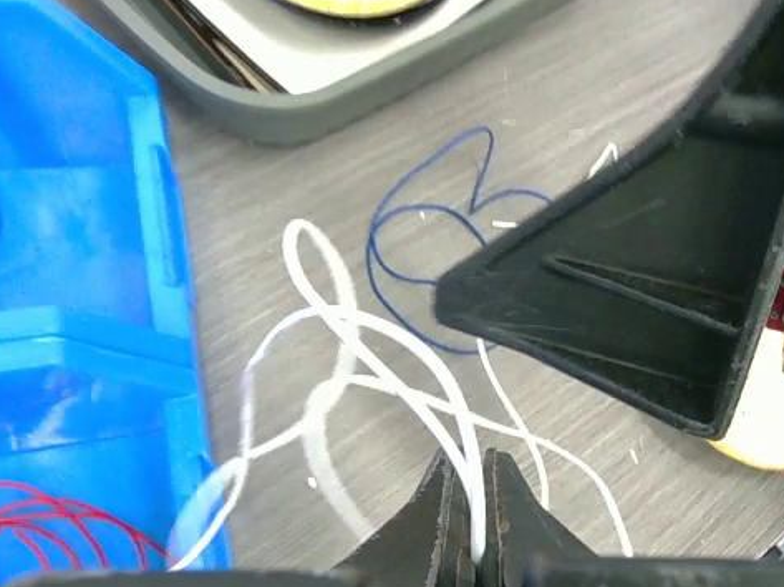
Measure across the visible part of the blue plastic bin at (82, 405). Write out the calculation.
Physical size ≈ 21.2 cm
Edges: (85, 27), (85, 501)
Size in pixels = 501 - 27 = 474 px
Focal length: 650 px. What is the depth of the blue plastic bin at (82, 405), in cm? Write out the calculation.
Distance = focal length * physical size / size in pixels = 650 * 21.2 / 474 = 29.1 cm
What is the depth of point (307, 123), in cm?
35.3
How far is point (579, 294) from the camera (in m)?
0.150
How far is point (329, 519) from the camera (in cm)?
33.4
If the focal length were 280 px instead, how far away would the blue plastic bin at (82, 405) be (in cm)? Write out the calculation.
Distance = focal length * physical size / size in pixels = 280 * 21.2 / 474 = 12.5 cm
